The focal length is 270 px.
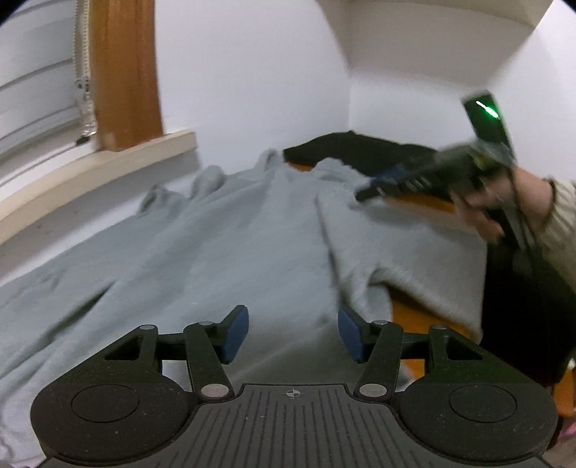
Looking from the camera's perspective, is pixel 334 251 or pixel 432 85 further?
pixel 432 85

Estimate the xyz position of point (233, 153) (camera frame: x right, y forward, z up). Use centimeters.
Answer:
(-11.0, 47.0, 16.8)

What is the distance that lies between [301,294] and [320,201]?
6.79 inches

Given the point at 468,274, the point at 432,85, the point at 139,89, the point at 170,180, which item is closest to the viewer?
the point at 468,274

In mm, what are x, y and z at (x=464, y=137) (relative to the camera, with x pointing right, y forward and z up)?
(466, 586, 292)

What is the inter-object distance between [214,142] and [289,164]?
180 mm

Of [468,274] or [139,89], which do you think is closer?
[468,274]

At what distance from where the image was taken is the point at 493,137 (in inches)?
7.38

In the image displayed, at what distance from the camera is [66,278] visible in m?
0.230

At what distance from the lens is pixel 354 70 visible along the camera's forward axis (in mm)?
670

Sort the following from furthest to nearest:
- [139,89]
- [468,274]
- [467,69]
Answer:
[467,69] → [139,89] → [468,274]

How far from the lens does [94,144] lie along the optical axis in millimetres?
325

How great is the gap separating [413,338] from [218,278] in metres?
0.190

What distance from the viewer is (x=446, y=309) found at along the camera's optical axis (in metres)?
0.197

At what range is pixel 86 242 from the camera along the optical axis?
11.22 inches

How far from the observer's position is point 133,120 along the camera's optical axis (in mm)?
285

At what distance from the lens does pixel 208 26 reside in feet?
1.030

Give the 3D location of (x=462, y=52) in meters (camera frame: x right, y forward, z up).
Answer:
(0.441, 0.461, 0.503)

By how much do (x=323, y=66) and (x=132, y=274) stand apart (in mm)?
649

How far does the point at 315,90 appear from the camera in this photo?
1.952ft

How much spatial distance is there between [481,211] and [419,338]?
0.229m

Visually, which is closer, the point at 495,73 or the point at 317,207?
the point at 317,207

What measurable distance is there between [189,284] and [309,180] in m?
0.271
